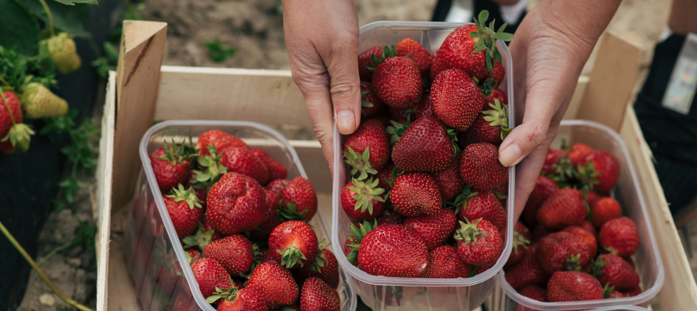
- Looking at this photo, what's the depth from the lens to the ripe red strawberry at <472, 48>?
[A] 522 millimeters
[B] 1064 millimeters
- A
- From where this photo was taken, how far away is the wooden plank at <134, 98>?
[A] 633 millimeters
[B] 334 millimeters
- A
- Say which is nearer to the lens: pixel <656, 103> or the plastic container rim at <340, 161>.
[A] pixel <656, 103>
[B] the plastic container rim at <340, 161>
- B
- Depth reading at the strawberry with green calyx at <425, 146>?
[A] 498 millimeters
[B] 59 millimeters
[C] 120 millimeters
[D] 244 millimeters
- A
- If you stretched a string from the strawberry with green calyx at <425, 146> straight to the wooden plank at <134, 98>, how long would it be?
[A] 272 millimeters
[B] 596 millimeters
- A
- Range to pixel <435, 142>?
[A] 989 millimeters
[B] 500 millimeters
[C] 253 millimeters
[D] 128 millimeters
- B
